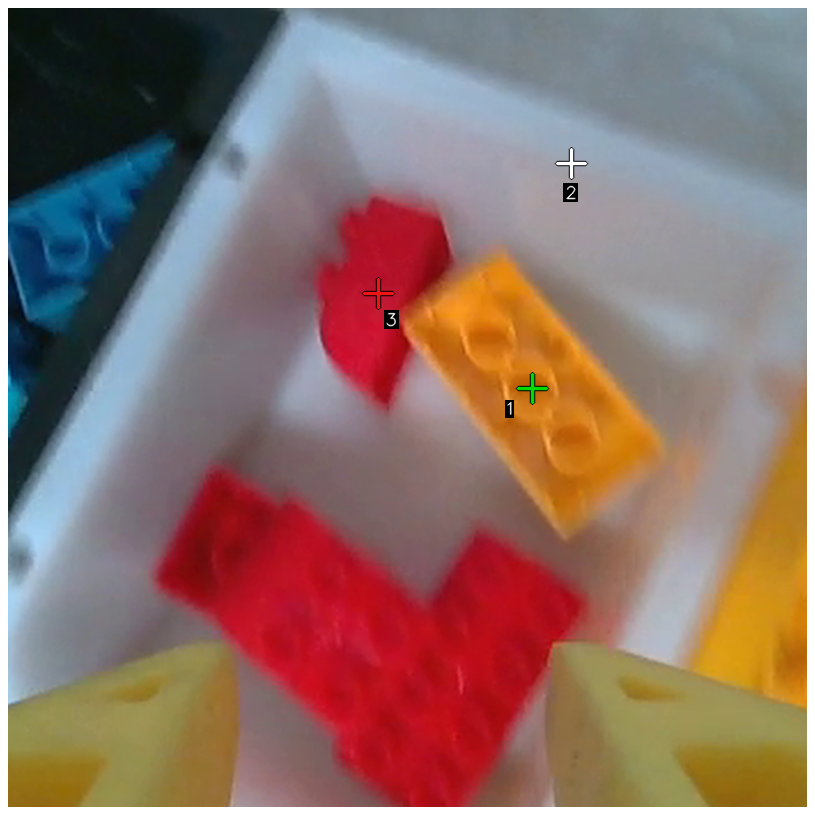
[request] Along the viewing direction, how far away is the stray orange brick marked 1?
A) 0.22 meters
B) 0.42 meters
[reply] A
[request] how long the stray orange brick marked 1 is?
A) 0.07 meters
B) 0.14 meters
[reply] A
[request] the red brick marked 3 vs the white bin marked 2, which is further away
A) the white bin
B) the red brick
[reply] B
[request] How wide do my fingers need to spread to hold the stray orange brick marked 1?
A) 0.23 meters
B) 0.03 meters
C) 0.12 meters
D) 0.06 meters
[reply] B
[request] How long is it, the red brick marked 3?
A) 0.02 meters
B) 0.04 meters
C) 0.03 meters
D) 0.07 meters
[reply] B
